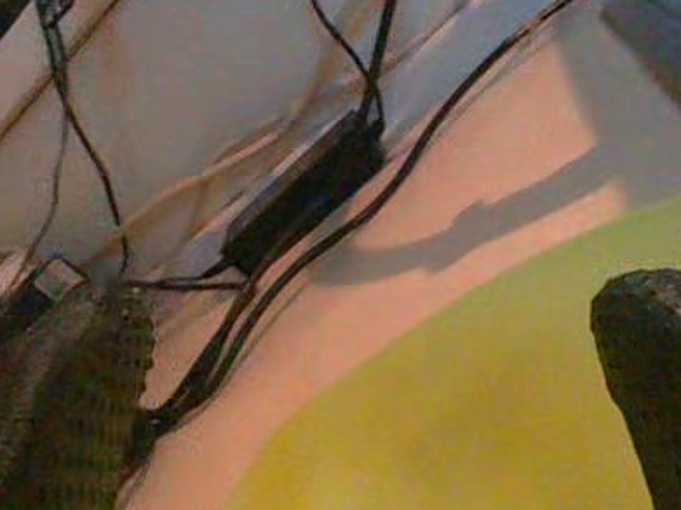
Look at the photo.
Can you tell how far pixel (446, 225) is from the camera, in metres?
Roughly 0.339 m from the viewpoint.

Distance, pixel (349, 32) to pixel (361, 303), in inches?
The distance is about 7.8 in.

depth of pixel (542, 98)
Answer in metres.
It's roughly 0.361 m from the lens.

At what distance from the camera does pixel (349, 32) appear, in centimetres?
Approximately 45.3 cm.

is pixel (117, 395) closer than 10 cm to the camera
yes

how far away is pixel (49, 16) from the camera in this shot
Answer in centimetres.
About 38.9 cm.

